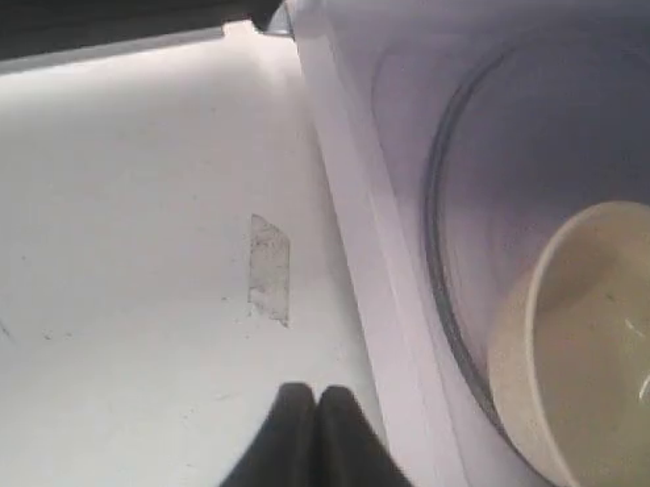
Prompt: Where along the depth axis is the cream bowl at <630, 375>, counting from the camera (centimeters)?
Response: ~31.8 centimeters

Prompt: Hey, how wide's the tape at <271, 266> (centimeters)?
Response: ~1.9 centimeters

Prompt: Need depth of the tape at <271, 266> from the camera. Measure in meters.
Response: ~0.305 meters

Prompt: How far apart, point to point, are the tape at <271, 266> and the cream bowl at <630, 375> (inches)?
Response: ~7.2 inches

